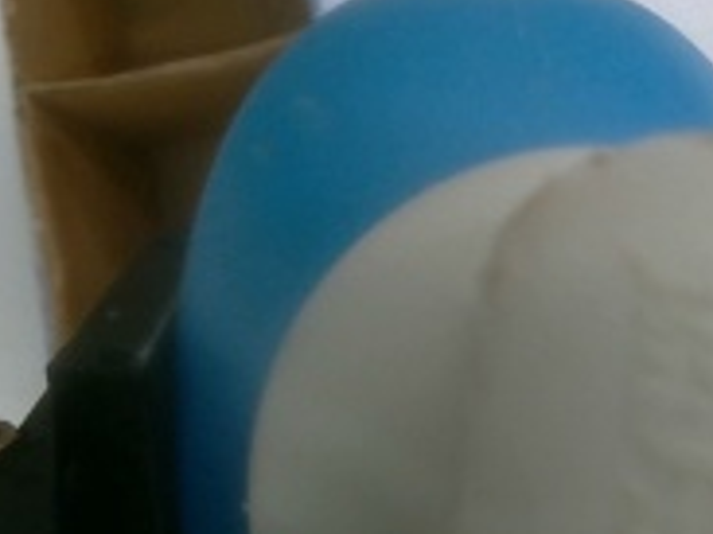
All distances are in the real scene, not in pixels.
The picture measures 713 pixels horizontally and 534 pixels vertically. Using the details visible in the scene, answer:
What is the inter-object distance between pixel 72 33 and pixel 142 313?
0.925 ft

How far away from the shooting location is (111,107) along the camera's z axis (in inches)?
12.01

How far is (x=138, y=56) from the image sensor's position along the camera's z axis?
1.414 ft

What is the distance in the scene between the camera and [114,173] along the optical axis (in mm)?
355

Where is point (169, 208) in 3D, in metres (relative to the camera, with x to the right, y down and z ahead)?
(-0.094, -0.030, 0.428)

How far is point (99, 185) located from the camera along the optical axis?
333 mm

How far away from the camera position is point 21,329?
0.440 meters

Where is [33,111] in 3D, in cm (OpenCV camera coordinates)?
(-10.4, -5.1, 27.5)

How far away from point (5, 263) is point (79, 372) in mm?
393

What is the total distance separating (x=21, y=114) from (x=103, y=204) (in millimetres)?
72

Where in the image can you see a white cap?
(594, 426)

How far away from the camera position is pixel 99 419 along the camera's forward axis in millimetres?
79

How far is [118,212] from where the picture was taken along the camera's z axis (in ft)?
1.165

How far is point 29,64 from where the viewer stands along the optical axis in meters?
0.281

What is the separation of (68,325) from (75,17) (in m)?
0.138
